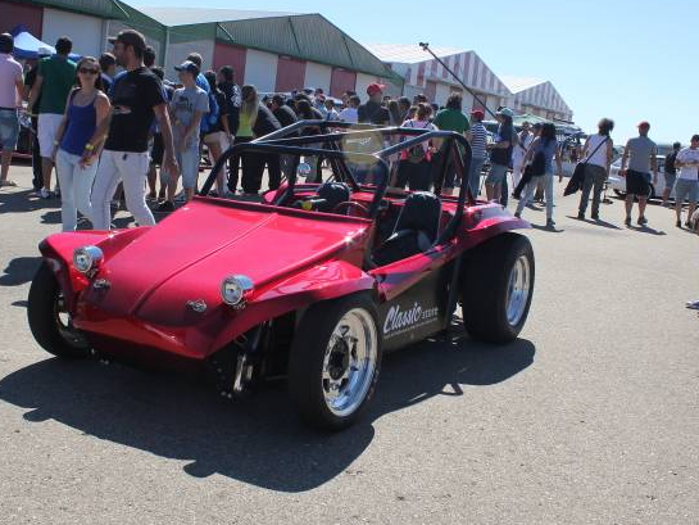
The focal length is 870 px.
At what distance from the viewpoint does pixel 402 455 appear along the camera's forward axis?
371cm

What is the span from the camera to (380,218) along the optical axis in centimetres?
525

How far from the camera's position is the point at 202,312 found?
3.67 meters

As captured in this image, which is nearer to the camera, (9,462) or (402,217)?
(9,462)

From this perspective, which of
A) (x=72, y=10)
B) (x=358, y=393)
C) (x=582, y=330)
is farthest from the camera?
(x=72, y=10)

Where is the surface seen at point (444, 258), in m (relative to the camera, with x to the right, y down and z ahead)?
(0.55, -0.02, 5.05)

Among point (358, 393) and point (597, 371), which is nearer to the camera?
point (358, 393)

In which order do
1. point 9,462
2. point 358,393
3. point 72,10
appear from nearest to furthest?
1. point 9,462
2. point 358,393
3. point 72,10

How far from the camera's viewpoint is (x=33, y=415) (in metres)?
3.71

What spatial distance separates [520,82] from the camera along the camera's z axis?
57786 mm

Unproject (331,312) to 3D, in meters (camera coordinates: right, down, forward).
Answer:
(-0.08, 0.21, 3.69)

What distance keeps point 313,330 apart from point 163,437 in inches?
30.4

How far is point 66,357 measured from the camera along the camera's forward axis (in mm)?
4425

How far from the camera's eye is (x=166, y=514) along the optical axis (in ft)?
9.69

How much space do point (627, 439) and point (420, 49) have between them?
42889 millimetres

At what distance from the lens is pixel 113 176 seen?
6461 mm

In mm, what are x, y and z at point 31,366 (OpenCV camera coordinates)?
(-1605, 524, 4353)

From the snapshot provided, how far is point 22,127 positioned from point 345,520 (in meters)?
12.4

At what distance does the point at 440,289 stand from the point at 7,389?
246cm

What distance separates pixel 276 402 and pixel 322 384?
2.06 feet

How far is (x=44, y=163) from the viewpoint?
10.1 metres

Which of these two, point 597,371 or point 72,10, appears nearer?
point 597,371

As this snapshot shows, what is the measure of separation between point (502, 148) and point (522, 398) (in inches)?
364
